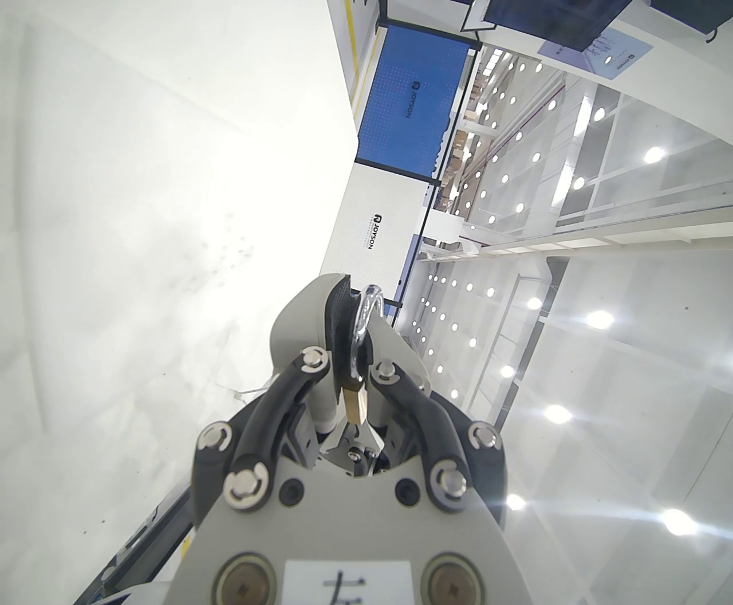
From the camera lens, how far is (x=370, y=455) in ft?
0.700

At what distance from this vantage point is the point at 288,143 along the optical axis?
0.314 m

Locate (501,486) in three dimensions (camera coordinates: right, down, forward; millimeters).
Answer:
(35, 43, 63)

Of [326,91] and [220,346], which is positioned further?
[326,91]

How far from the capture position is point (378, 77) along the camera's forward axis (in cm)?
280.5

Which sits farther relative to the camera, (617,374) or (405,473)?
(617,374)

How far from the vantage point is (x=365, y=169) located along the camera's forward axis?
3004 millimetres

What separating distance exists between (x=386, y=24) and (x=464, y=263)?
4.908 metres

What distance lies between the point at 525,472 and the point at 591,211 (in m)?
4.192

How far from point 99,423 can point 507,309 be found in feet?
19.519

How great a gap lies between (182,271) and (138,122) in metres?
0.107

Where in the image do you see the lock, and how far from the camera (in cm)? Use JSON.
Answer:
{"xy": [355, 400], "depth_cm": 12.3}

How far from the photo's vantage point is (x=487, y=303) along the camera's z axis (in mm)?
5719

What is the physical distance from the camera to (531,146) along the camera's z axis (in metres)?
4.973

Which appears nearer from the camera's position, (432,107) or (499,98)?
(432,107)

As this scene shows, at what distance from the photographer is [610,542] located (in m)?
3.064

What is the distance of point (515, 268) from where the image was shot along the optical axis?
17.242 ft

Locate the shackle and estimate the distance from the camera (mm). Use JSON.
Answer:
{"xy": [370, 298], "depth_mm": 123}

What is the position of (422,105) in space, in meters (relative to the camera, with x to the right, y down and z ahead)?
(0.695, -2.084, 2.822)
